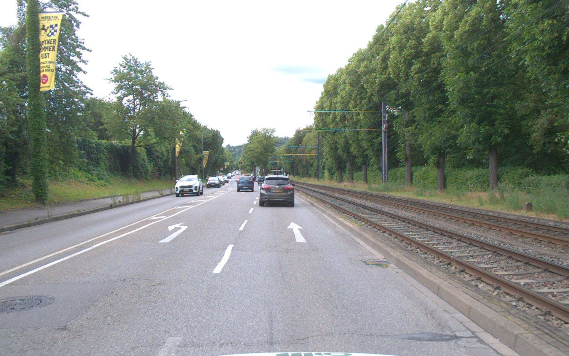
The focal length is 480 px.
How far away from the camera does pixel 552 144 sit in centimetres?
2405

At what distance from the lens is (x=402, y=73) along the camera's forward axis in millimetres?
34748

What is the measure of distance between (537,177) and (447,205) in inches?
183

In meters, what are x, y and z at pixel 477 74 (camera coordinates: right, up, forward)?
(10.46, 5.33, 26.58)

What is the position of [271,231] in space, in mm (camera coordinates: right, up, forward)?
(-509, -1492, 13362)

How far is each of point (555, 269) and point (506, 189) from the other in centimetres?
1507

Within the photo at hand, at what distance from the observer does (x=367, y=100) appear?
162 feet

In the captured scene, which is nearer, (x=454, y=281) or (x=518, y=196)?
(x=454, y=281)

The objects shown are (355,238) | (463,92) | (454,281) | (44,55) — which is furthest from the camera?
(463,92)

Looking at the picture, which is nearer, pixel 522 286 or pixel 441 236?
pixel 522 286

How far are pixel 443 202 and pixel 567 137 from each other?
7.85 meters

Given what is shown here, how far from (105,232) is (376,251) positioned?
26.0ft

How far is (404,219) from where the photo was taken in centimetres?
1764

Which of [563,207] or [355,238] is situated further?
[563,207]

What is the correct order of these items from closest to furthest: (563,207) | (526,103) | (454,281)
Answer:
1. (454,281)
2. (563,207)
3. (526,103)

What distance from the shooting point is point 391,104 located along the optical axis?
43556 millimetres

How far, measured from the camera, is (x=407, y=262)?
315 inches

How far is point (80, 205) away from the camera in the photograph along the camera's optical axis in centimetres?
2511

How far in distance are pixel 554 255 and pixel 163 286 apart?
7.64m

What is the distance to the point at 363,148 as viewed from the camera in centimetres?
5772

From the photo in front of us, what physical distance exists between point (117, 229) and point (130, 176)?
120 feet

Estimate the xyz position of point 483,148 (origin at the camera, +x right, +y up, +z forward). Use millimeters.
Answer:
(11032, 1449, 27148)

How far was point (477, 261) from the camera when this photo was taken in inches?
380
